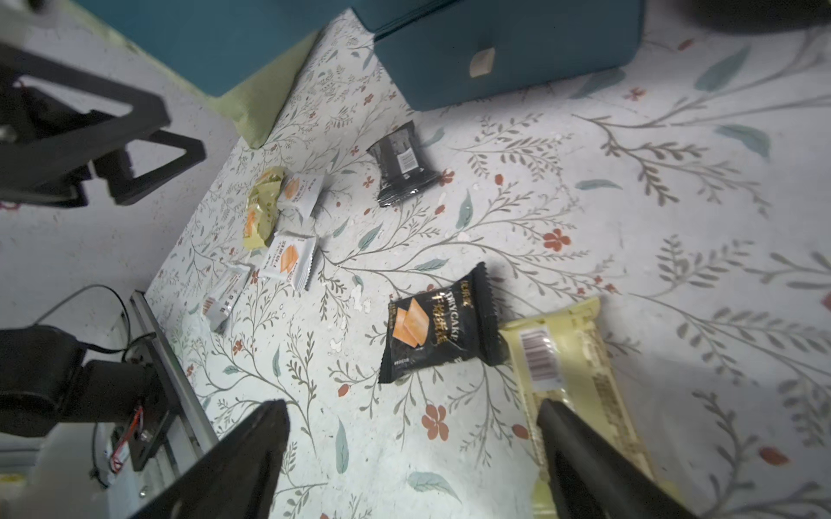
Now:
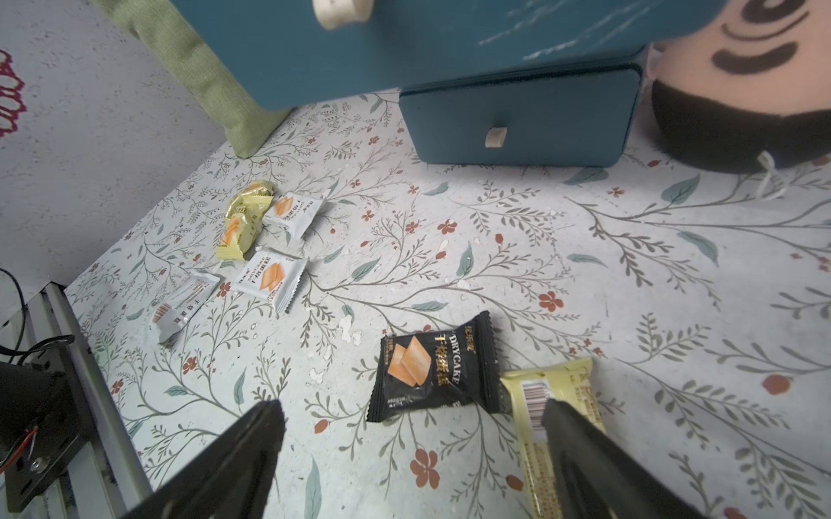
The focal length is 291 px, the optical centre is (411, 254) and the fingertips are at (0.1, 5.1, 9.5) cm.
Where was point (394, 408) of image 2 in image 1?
[402, 369]
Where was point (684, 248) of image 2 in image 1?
[722, 147]
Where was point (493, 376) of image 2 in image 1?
[492, 329]
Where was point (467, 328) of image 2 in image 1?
[463, 283]
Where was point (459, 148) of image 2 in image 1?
[447, 86]
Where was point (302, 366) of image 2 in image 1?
[323, 338]
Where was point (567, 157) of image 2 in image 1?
[570, 66]
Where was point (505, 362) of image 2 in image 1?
[508, 312]
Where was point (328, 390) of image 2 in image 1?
[347, 357]
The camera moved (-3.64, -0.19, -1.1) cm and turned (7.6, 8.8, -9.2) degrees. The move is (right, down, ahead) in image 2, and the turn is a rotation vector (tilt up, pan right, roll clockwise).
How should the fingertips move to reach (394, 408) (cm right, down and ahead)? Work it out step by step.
In image 1: (402, 369)
Lens distortion: small
Corrected for the turn = (402, 369) rotated by (-7.6, -8.8, 9.2) degrees = (331, 413)
Shift in x = 331 - 394 = -63 px
Pixels from centre = 331 - 411 = -80 px
Depth = (focal length * move right - pixels from centre * move ahead) / shift = (291 * (-3.64) - (-80) * (-1.1)) / (-63) = (-1059.24 - 88) / (-63) = -1147.24 / (-63) = 18.2 cm
Right of the camera ~ -1.1 cm
Down from the camera ~ 9.1 cm
From the fingertips = (right, down, depth) - fingertips = (-1.1, 9.1, 18.2) - (0.1, 5.1, 9.5) = (-1.2, 4.0, 8.7) cm
If I closed now, would that point be between the fingertips? no
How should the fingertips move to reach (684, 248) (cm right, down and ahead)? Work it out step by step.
In image 1: (722, 147)
Lens distortion: small
Corrected for the turn = (722, 147) rotated by (-7.6, -8.8, 9.2) degrees = (641, 239)
Shift in x = 641 - 684 = -43 px
Pixels from centre = 641 - 411 = 230 px
Depth = (focal length * move right - pixels from centre * move ahead) / shift = (291 * (-3.64) - 230 * (-1.1)) / (-43) = (-1059.24 - (-253)) / (-43) = -806.24 / (-43) = 18.7 cm
Right of the camera = (x - centre x) * depth / focal length = (684 - 411) * 18.7 / 291 = 17.5 cm
Down from the camera = (y - centre y) * depth / focal length = (248 - 254) * 18.7 / 291 = -0.4 cm
From the fingertips = (right, down, depth) - fingertips = (17.5, -0.4, 18.7) - (0.1, 5.1, 9.5) = (17.4, -5.5, 9.2) cm
If I closed now, would that point be between the fingertips? no
